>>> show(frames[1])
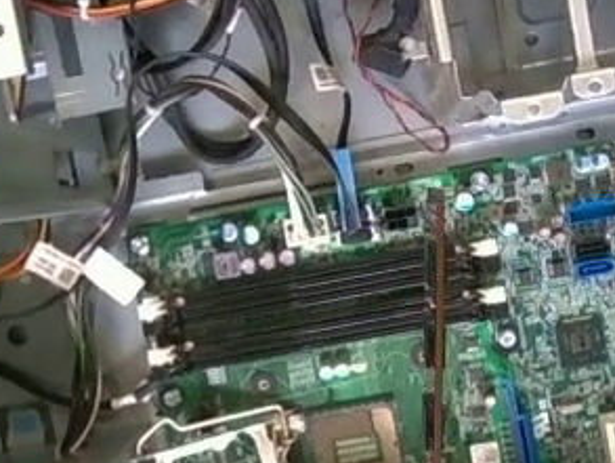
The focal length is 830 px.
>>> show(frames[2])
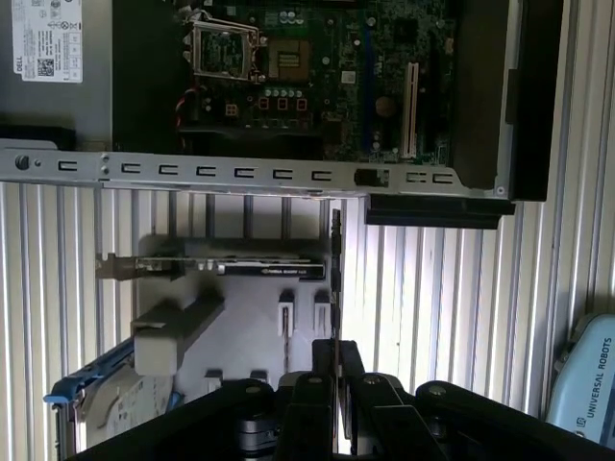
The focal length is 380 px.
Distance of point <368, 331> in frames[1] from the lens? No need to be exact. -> ~0.37 meters
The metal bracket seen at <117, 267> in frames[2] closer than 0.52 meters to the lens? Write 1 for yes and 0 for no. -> 1
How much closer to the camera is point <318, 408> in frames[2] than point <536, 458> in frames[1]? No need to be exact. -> 0.27 meters
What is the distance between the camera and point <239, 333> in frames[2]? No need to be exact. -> ~0.39 meters
